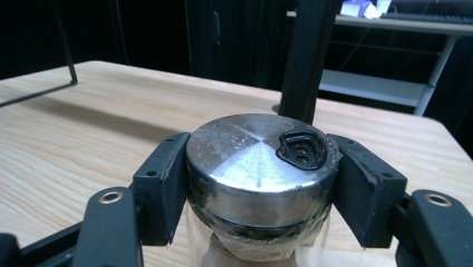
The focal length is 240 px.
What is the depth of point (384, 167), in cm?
7.1
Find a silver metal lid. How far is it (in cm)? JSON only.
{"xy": [263, 158], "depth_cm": 7.0}
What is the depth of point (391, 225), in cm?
6.7
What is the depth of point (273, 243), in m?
0.066
